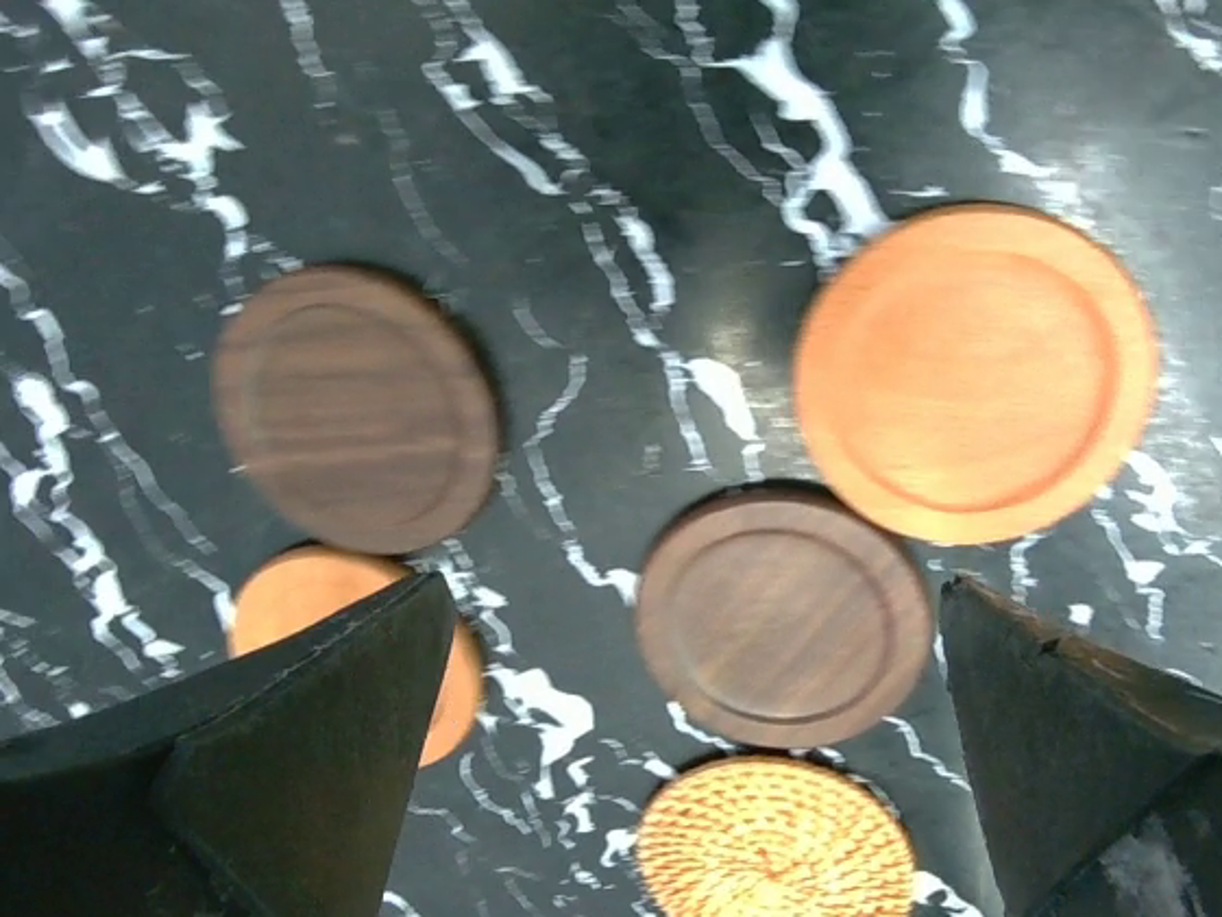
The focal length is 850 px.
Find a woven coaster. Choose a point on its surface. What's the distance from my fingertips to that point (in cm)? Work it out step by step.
Where the fingertips would meet: pixel (689, 595), depth ≈ 14.9 cm
Woven coaster: pixel (776, 863), depth ≈ 29.5 cm
Ahead = object depth - fingertip depth = 29.5 - 14.9 = 14.6 cm
Right of the fingertips ≈ 2.9 cm
Down from the fingertips ≈ 11.3 cm
Distance = sqrt(ahead^2 + right^2 + down^2) = sqrt(14.6^2 + 2.9^2 + 11.3^2) = 18.7 cm
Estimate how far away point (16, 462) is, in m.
0.287
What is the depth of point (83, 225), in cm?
24.7
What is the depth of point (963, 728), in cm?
13.5
